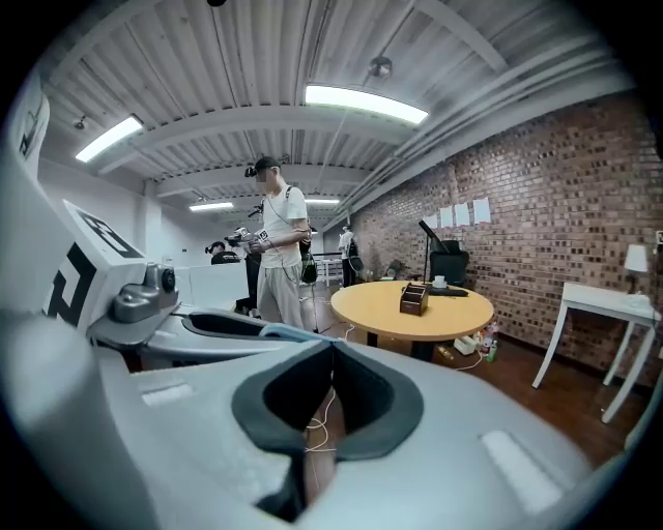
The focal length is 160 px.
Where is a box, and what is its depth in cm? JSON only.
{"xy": [415, 299], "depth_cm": 69.3}
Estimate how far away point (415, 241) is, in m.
2.66
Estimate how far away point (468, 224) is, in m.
1.63
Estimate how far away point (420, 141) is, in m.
1.78
